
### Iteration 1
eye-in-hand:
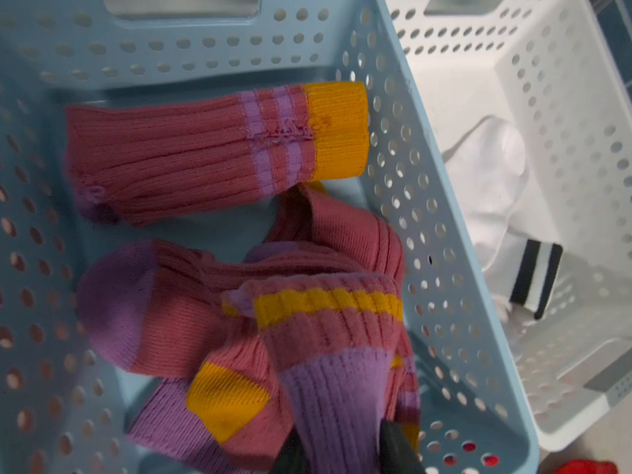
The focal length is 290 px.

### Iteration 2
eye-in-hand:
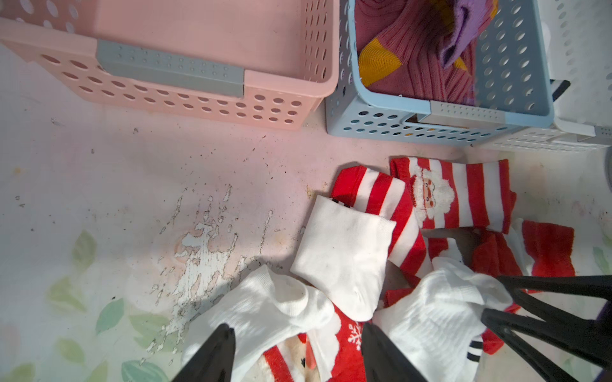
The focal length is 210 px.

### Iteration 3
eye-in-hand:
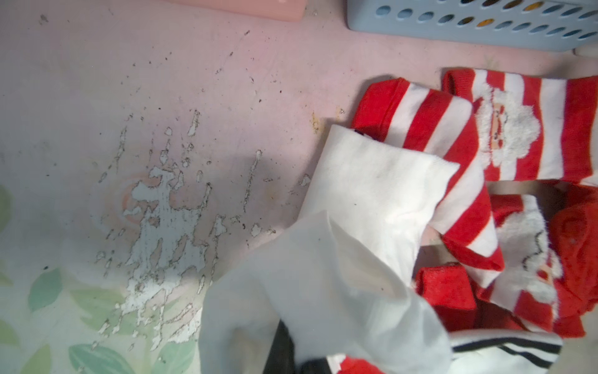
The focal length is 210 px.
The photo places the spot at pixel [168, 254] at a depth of 14 cm.
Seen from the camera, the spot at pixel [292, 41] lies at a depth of 14 cm.
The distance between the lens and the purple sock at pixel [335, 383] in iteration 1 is 8 cm.
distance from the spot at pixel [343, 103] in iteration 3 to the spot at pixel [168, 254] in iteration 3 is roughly 15 cm
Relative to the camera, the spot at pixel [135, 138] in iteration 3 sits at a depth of 13 cm.
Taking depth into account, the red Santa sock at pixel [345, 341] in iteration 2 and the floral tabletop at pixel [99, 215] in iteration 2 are 23 cm apart.
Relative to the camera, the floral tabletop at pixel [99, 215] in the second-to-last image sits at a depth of 18 cm.
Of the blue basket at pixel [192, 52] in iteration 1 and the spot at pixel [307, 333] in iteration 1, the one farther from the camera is the blue basket at pixel [192, 52] in iteration 1.
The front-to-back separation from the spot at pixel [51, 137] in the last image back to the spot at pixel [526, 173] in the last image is 5 cm.
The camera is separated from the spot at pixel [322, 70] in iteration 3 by 15 cm.
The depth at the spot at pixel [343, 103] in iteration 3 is 15 cm.
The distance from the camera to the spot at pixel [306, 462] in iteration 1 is 7 cm.
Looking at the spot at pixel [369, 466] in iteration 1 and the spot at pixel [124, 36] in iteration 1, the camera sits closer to the spot at pixel [369, 466] in iteration 1.
